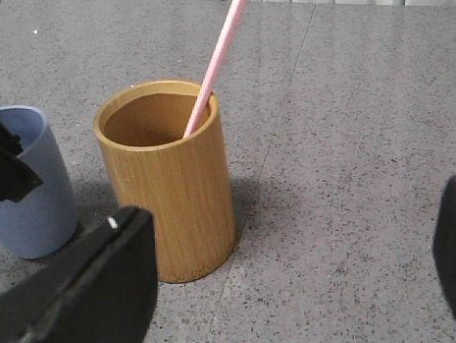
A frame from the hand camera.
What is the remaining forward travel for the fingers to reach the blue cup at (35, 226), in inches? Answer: 8.2 in
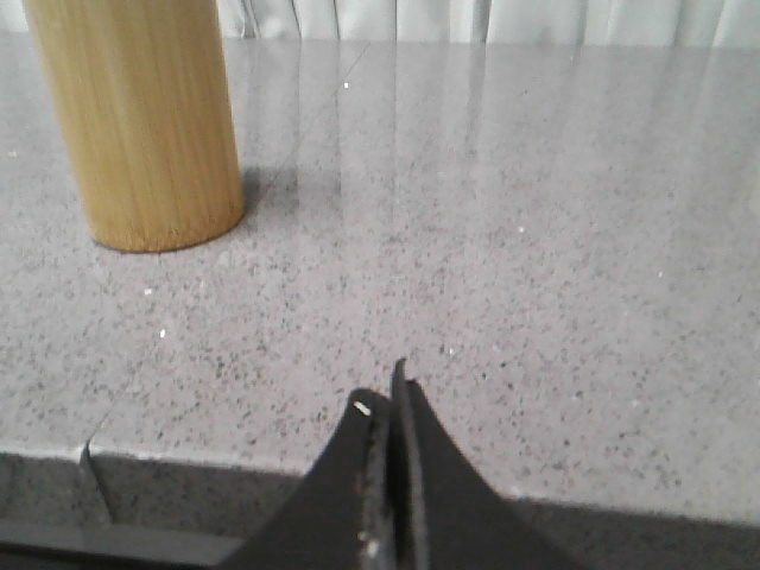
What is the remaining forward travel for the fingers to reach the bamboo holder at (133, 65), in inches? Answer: 6.4 in
